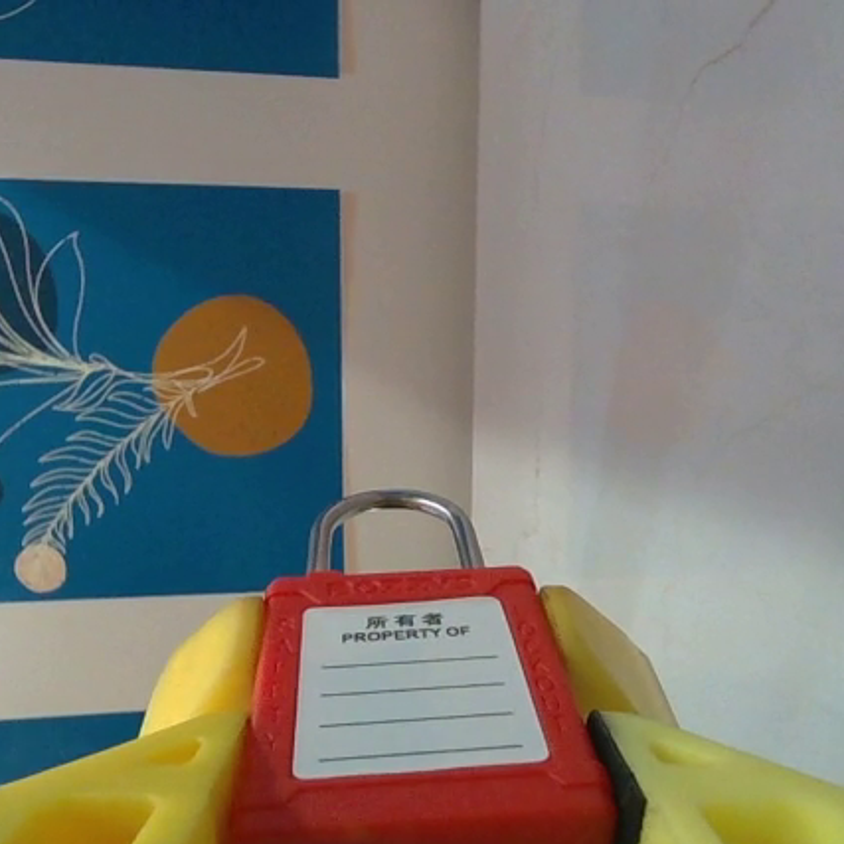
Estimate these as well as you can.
Aligning the claw with the padlock in the gripper's frame takes 0.001m left and 0.011m up.
The estimated depth of the padlock from the camera is 0.080m.
